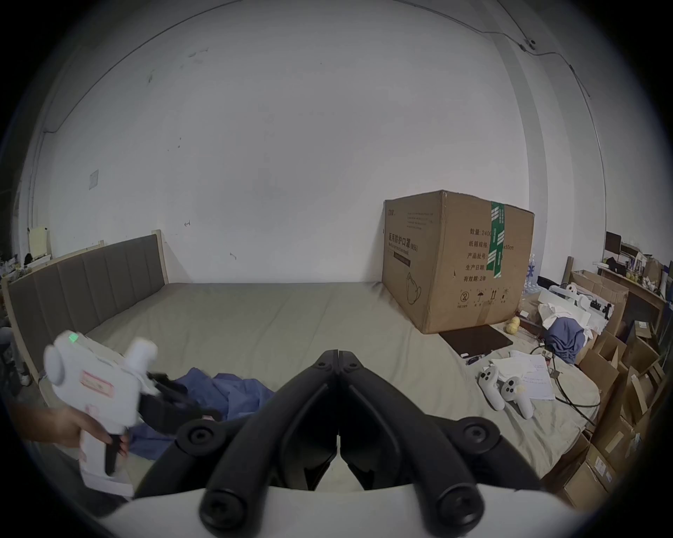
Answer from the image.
1. Does the surface at (395, 340) appear closer to the camera than the surface at (351, 222) in this picture? Return a boolean.
True
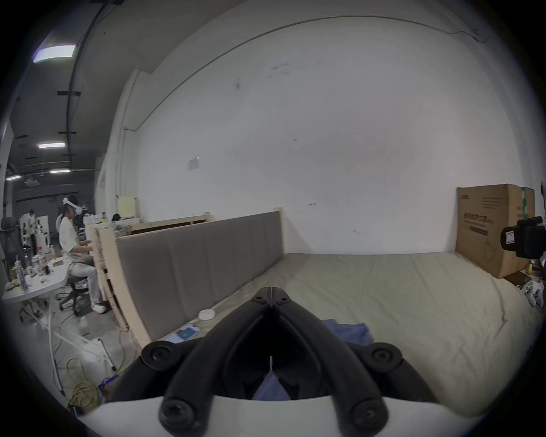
2. Does the surface at (234, 196) appear closer to the camera than the surface at (314, 139) in this picture? Return a boolean.
False
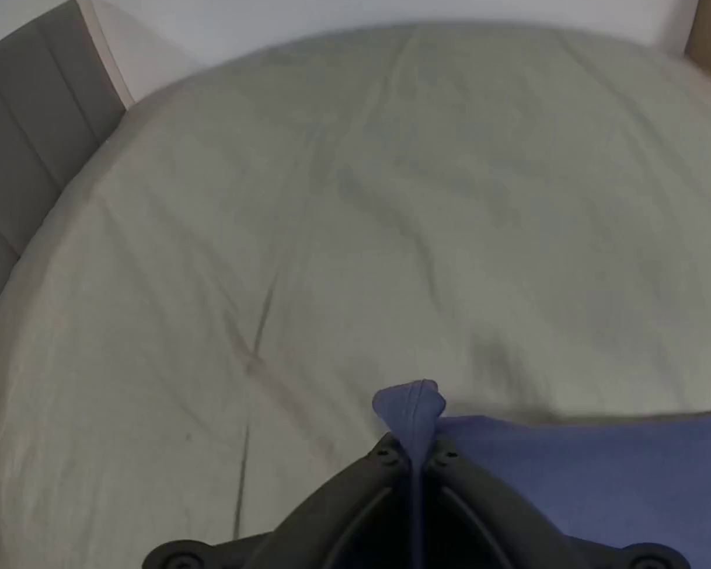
3. Does the surface at (626, 137) appear closer to the camera than the surface at (476, 301) in this picture? Return a boolean.
False
